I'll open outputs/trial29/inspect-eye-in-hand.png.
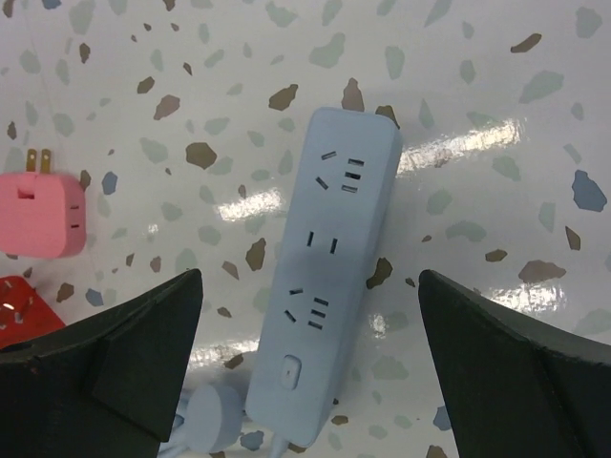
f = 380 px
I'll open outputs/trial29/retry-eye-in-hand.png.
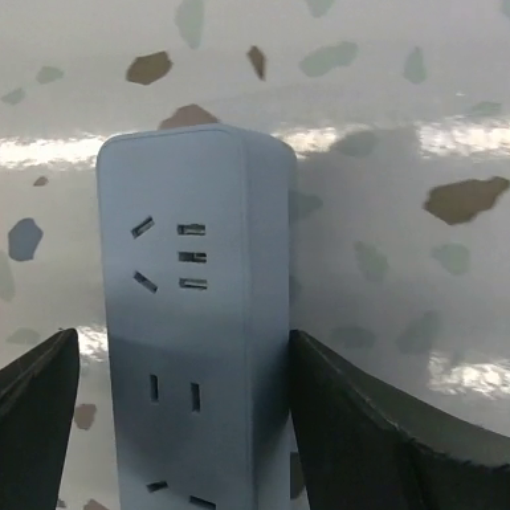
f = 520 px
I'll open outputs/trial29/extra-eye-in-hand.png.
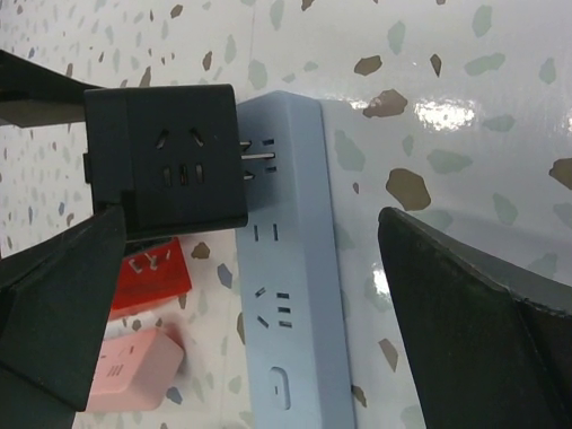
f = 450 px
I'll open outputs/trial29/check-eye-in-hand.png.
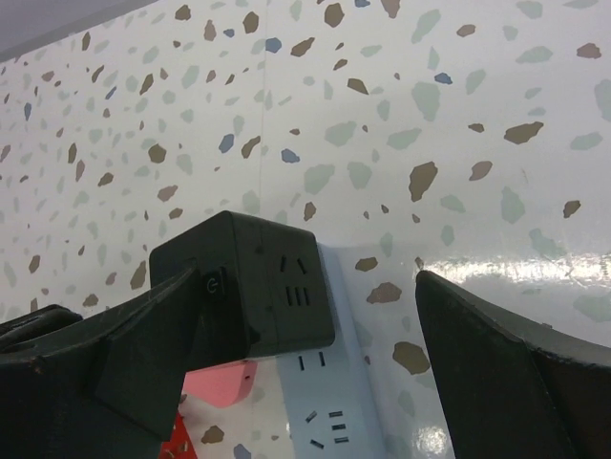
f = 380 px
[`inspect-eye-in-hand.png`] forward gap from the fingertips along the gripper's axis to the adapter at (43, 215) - 0.09 m
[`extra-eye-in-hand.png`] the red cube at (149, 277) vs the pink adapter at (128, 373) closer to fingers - the red cube
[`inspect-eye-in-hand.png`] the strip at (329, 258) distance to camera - 0.18 m
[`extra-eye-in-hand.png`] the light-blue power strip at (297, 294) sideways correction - right 0.02 m
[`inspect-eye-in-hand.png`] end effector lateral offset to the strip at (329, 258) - right 0.01 m
